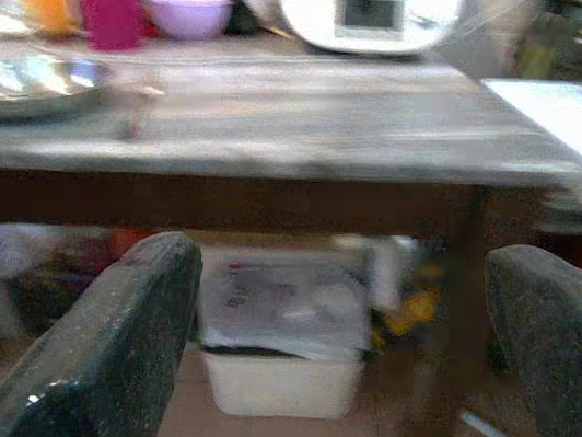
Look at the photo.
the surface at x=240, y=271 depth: 957 mm.
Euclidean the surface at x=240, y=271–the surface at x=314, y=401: 312 mm.
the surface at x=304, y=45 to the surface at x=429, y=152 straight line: 478 mm.
